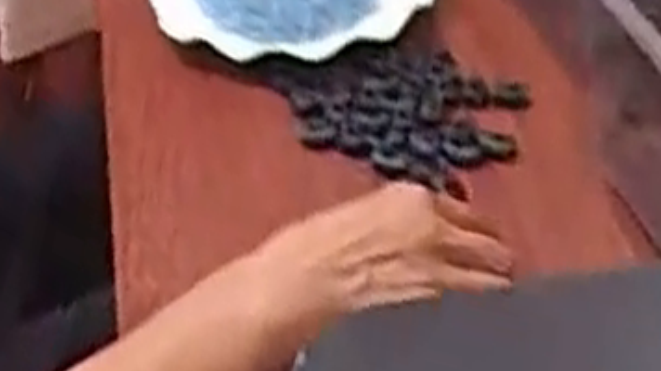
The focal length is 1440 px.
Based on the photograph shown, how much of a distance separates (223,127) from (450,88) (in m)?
0.14

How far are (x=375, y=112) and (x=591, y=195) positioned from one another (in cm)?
13.2

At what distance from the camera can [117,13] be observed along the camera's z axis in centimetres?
100.4

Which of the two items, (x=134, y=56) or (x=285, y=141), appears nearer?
(x=285, y=141)

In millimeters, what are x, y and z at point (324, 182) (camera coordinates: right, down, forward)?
(-4, -2, 825)

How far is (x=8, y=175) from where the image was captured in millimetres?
1260

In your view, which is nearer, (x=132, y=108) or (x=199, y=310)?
(x=199, y=310)

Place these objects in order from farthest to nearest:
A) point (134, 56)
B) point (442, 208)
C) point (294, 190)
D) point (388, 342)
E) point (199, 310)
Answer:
point (134, 56)
point (294, 190)
point (442, 208)
point (199, 310)
point (388, 342)

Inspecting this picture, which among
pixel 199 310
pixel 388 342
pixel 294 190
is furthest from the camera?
pixel 294 190

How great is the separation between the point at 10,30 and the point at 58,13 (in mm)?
65

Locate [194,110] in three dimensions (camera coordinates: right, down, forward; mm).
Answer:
(-85, -47, 889)

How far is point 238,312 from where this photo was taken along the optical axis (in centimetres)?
59.9

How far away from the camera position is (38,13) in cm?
123.1

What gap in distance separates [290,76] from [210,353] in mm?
314

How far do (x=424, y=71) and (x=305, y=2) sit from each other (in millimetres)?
125

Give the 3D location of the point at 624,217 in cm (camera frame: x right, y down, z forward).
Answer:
(16.7, 1.8, 81.5)

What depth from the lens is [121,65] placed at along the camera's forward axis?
0.96m

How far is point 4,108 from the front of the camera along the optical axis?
4.184 feet

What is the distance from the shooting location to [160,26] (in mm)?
947

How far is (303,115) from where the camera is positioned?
2.808 feet

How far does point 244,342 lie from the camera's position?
59.4 centimetres

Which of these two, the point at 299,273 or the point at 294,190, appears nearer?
the point at 299,273

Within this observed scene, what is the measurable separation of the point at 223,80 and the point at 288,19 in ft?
0.29
